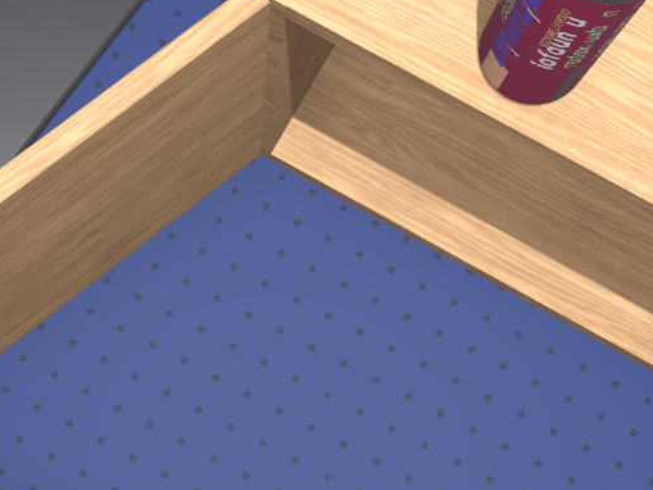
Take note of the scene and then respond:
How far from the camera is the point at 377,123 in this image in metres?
0.89

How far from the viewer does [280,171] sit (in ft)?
2.94

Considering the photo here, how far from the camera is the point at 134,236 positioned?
0.84 m

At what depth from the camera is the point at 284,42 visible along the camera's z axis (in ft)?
2.22

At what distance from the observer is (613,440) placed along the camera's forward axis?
876 millimetres

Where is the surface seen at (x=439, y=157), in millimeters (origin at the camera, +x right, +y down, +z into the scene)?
(80, -62, 893)

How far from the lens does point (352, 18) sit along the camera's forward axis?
620mm

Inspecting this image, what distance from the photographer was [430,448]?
2.840ft

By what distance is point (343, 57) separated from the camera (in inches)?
35.54

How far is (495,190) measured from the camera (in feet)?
2.92
